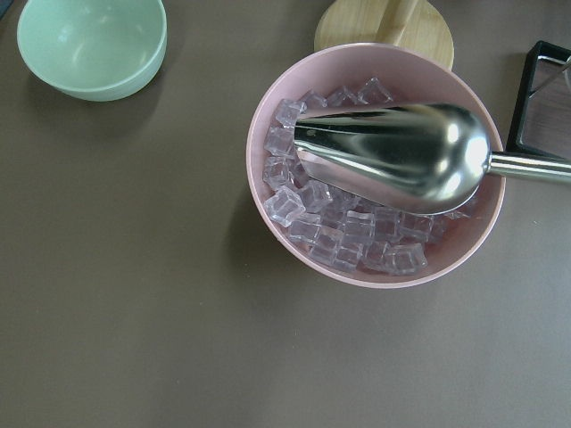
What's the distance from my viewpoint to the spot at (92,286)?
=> 37.4 cm
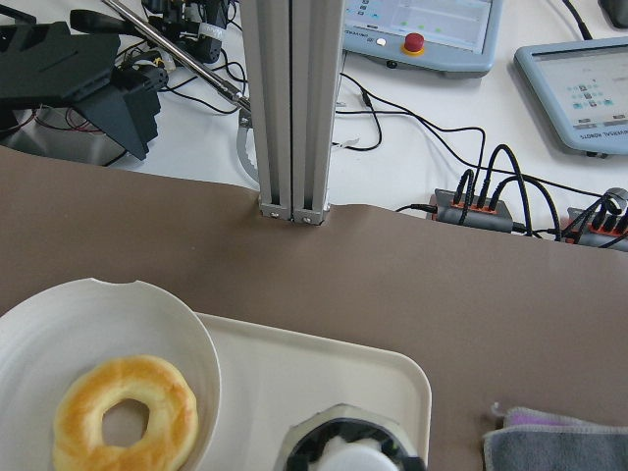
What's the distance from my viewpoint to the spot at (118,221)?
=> 45.7 cm
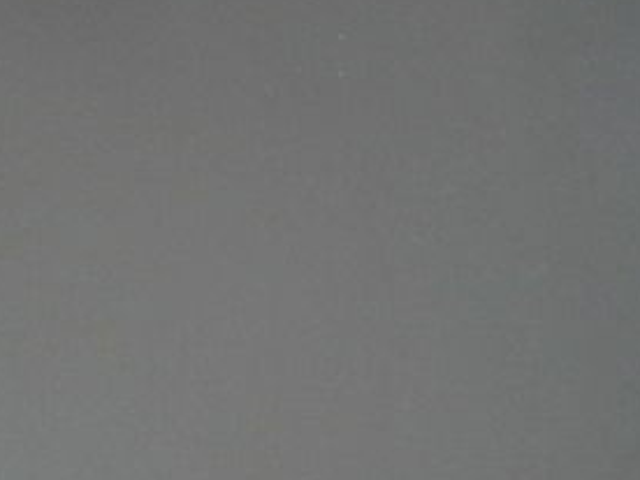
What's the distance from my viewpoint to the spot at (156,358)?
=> 34.7 cm
